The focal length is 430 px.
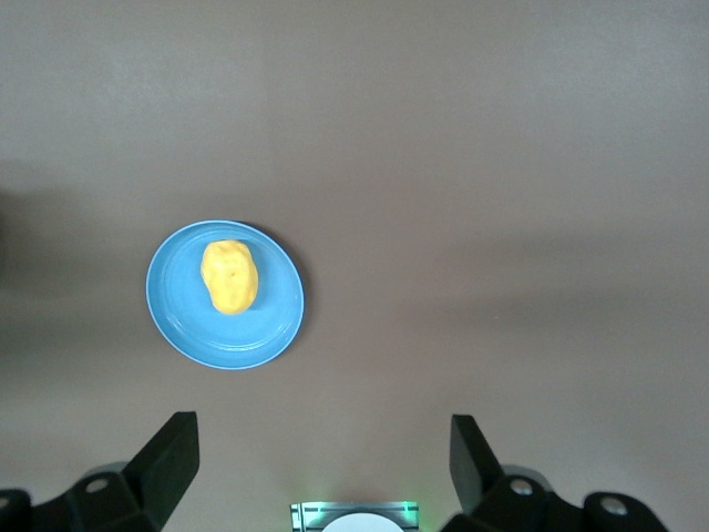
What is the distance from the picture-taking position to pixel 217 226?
0.52 m

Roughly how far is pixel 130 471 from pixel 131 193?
0.48 meters

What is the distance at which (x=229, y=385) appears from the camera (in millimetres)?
594

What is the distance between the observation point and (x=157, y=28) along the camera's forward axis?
471mm

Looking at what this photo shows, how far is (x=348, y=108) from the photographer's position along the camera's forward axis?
19.27 inches

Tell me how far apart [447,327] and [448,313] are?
20mm

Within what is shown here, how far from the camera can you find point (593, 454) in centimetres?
60.7

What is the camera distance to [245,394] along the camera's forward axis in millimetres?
597

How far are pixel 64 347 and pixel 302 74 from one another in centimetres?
48.4

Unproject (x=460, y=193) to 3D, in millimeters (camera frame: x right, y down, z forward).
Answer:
(123, -89, 513)

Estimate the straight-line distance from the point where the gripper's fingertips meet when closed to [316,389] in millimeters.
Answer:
444

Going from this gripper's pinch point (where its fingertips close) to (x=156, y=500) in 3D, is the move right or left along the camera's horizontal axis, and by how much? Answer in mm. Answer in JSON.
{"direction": "left", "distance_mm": 45}

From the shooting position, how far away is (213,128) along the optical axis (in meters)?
0.50

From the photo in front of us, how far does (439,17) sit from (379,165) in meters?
0.17

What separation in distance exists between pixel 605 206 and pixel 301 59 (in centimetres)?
39.6

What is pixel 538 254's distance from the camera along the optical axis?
0.53 meters

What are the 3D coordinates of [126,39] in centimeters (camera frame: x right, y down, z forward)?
(-25.8, -25.5, 47.5)

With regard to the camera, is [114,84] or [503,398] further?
[503,398]

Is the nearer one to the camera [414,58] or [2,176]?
[414,58]

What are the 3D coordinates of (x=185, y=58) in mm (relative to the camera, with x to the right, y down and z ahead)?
(-193, -236, 479)

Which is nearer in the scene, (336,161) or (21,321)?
(336,161)

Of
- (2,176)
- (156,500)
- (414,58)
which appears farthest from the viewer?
(2,176)

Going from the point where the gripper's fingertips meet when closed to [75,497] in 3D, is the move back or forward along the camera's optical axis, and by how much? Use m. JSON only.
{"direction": "back", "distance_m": 0.062}

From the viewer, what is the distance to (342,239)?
532 millimetres

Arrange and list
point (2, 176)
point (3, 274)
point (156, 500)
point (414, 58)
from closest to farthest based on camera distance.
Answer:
point (156, 500), point (414, 58), point (2, 176), point (3, 274)

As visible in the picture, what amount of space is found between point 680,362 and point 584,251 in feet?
0.70

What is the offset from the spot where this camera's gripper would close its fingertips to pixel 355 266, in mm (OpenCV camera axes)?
(8, -61, 378)
